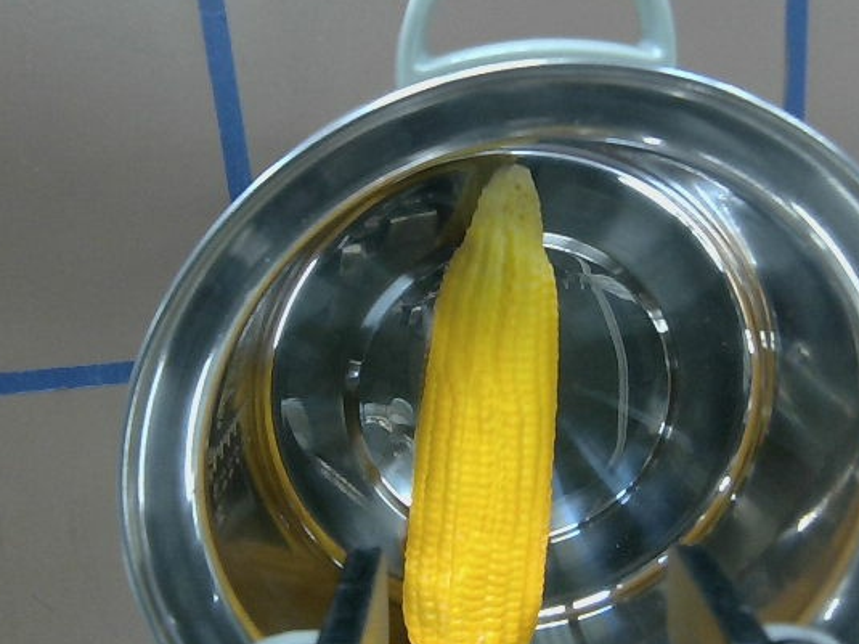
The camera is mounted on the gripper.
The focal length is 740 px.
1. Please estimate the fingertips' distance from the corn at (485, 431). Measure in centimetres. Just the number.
8.7
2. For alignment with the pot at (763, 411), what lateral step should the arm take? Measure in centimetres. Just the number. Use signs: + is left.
-9.8
